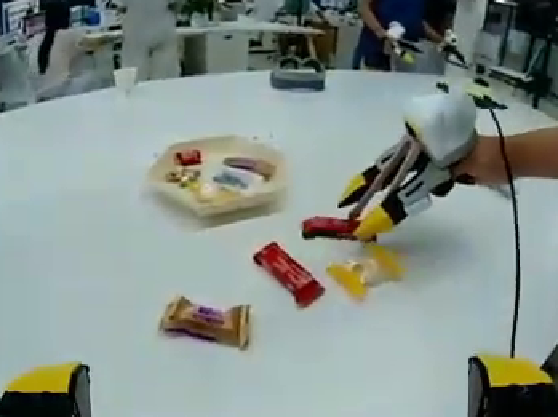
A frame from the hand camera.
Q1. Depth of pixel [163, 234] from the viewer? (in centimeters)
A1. 40.6 cm.

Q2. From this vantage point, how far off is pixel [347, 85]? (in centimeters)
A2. 109.7 cm.

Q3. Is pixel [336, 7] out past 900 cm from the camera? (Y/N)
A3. N.

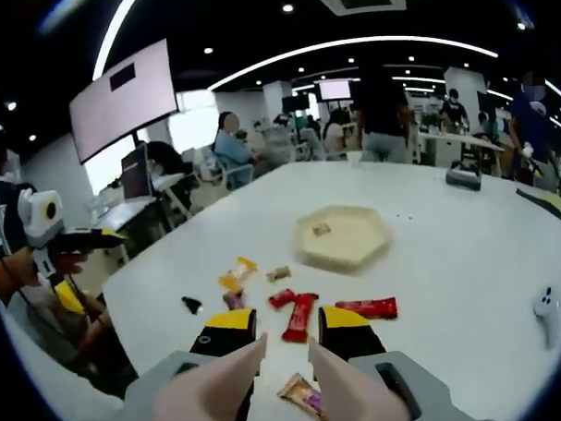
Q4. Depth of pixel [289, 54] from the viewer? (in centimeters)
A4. 314.8 cm.

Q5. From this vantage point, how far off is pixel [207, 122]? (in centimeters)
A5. 490.4 cm.

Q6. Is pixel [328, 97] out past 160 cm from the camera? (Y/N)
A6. Y.

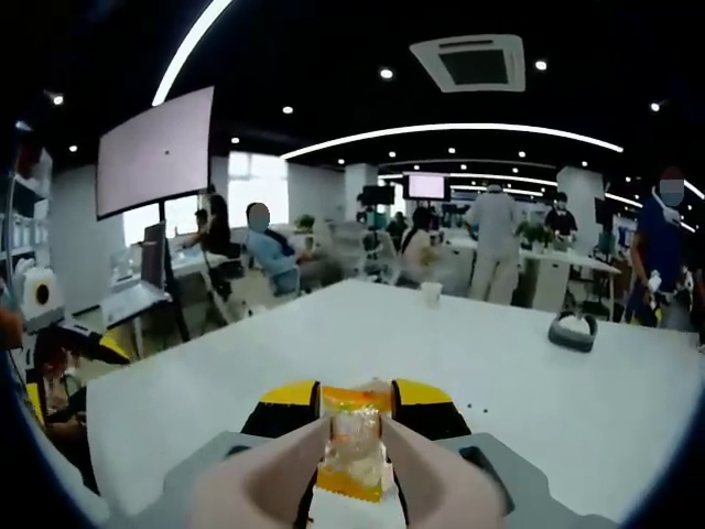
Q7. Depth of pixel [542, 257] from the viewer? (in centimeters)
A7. 188.3 cm.

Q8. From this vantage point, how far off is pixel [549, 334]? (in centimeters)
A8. 50.5 cm.

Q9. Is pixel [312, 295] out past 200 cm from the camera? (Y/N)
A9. N.

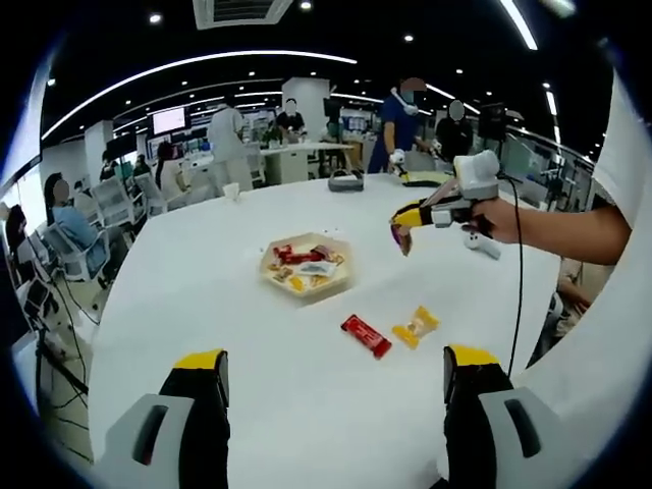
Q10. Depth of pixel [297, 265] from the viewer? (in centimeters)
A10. 47.5 cm.

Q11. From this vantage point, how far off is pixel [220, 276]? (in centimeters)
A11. 44.6 cm.

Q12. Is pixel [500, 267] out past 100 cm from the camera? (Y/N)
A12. N.

